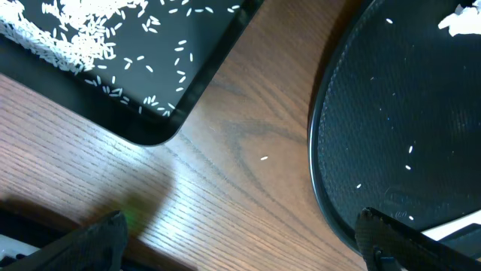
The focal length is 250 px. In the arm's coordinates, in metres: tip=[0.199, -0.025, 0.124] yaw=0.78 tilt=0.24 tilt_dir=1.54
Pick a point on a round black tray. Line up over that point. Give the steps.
Round black tray: pixel (398, 98)
Going straight down, the gripper lands at: (215, 130)
Offset right in the image ≈ 0.181 m
Offset up in the image ≈ 0.028 m
Image right, in the arm's axes = (cos(yaw), sin(yaw)) = (cos(0.78), sin(0.78)) = (0.711, 0.703)
Image up, in the arm's axes = (-sin(yaw), cos(yaw)) = (-0.703, 0.711)
Move = offset right × image right + offset up × image up = 0.181 × (0.711, 0.703) + 0.028 × (-0.703, 0.711) = (0.109, 0.147) m
New position = tip + move = (0.199, -0.025) + (0.109, 0.147) = (0.308, 0.122) m
Length of the move = √(0.109² + 0.147²) = 0.183 m
Lined up before moving (within 0.02 m)? 0.183 ≥ 0.02, so no
